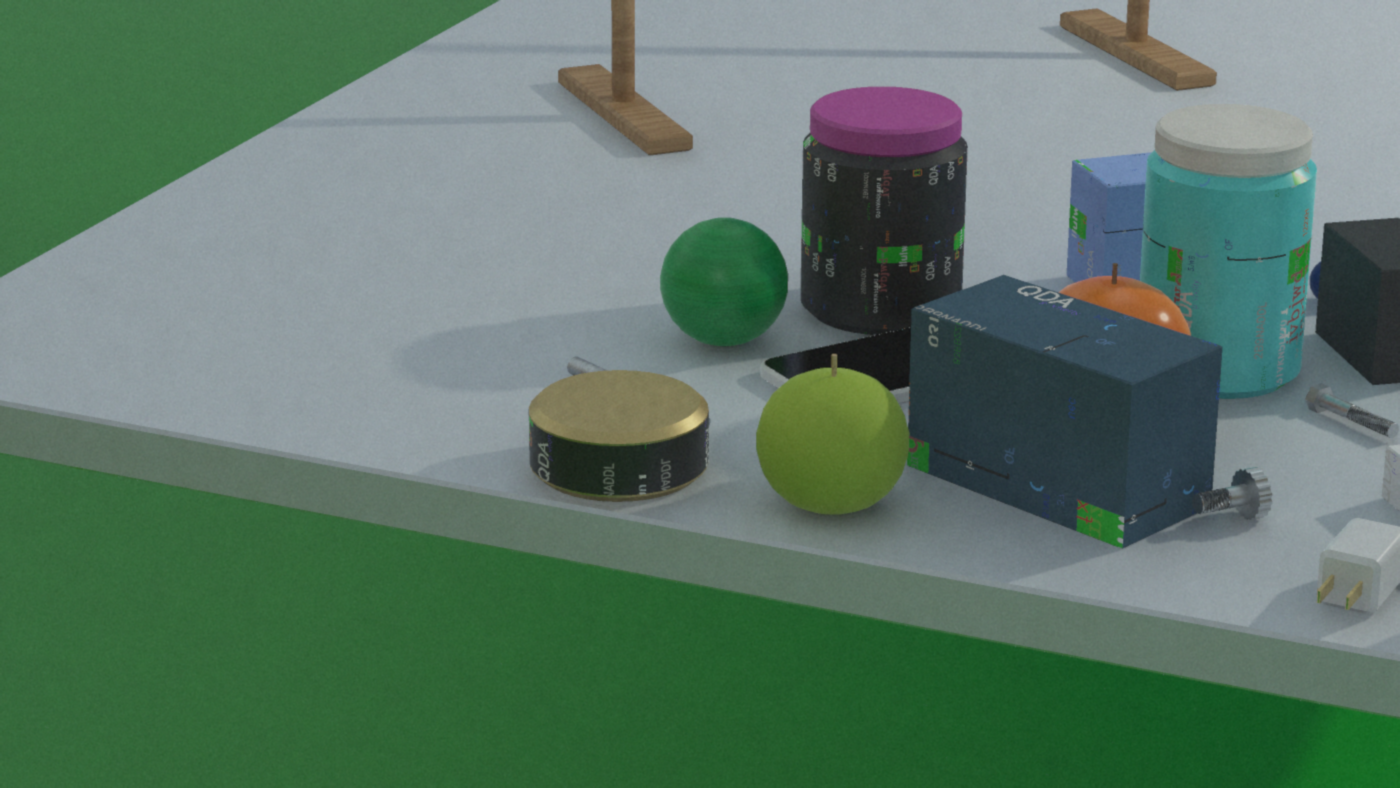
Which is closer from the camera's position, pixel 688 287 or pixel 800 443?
pixel 800 443

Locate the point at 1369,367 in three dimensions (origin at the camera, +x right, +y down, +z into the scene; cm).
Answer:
(33.9, -1.3, 165.5)

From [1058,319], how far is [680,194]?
0.46 metres

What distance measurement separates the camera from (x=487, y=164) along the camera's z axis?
197.6 centimetres

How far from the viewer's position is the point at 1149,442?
1464 mm

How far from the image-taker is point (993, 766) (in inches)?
100.00

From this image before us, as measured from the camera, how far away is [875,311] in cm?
170.5

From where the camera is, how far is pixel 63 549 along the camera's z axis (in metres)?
2.90

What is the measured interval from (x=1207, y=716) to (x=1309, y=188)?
1075mm

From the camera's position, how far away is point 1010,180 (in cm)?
195.2

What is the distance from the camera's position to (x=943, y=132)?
168.4 cm

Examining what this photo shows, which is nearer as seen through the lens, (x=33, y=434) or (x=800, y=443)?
(x=800, y=443)

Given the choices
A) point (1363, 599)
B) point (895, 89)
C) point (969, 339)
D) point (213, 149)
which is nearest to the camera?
point (1363, 599)

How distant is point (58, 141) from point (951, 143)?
246.6 cm

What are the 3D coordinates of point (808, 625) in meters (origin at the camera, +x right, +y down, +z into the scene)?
(0.092, 0.196, 2.766)

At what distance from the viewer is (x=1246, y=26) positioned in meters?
2.26

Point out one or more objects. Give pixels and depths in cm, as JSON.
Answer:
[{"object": "jar", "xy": [881, 206], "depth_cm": 168.3}]

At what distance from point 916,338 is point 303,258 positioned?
437mm
